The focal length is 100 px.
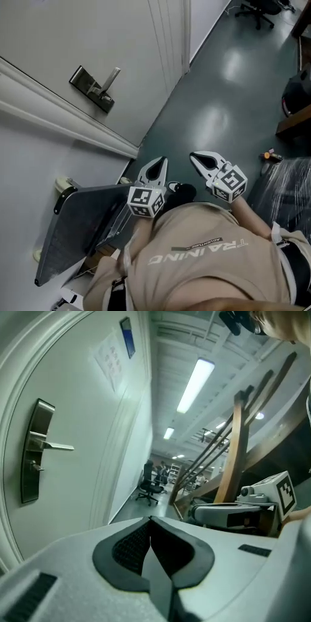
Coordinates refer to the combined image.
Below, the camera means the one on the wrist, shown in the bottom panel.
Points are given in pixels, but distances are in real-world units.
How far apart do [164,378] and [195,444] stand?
2502mm

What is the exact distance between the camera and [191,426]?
9.306ft

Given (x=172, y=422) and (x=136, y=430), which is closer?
(x=136, y=430)

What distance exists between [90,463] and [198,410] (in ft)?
8.385

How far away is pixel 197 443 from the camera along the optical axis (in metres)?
3.496

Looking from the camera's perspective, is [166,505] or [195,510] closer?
[195,510]

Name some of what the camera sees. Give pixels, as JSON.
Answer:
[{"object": "key", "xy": [36, 467]}]

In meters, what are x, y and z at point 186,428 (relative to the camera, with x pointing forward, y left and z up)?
(3.183, -1.044, 1.250)

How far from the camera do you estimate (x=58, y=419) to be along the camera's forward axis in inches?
9.64

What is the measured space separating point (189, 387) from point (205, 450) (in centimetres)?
114.6

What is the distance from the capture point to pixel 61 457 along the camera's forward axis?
30.7cm

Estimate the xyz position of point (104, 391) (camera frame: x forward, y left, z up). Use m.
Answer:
(0.434, 0.271, 0.416)

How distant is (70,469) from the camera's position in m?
0.379

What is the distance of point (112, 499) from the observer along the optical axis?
1.046 metres

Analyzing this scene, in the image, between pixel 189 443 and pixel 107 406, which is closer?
pixel 107 406

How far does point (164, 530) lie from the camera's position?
0.256 feet

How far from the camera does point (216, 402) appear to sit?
1.542 metres

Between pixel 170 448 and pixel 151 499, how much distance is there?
196.2 centimetres
